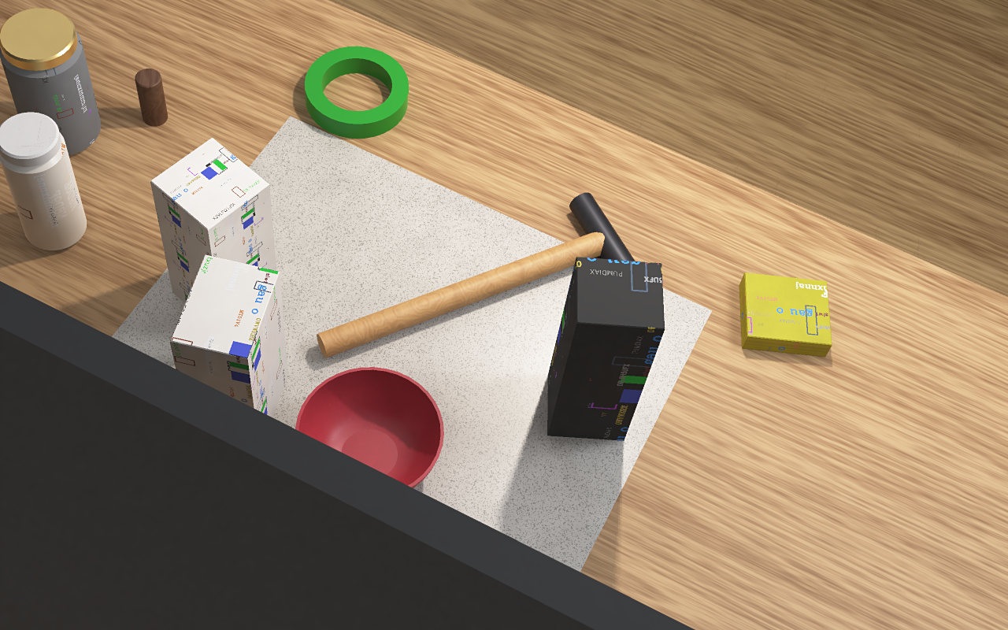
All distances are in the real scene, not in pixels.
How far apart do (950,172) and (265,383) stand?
5.092 feet

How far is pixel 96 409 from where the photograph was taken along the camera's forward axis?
0.631 meters

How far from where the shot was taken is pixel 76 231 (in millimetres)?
1326

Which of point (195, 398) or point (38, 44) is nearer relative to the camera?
point (195, 398)

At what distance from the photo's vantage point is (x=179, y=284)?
129.3cm

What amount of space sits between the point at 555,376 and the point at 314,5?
1.899 ft

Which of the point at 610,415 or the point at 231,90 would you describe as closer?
the point at 610,415

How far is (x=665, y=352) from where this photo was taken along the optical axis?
1.339 meters

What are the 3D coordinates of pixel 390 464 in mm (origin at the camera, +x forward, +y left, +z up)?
(1240, 104, -137)

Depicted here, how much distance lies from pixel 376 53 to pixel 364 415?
44.3 centimetres

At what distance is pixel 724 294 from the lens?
1.384 metres

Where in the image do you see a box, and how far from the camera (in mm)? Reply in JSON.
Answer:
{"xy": [234, 332], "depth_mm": 1102}

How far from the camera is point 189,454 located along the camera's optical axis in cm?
62.0

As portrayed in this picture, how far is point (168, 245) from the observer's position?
4.086 ft

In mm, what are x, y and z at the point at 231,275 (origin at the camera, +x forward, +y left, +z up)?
(1132, 229, 33)

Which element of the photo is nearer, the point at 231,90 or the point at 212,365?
the point at 212,365

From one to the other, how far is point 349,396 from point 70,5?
0.604 metres

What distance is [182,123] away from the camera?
1438 millimetres
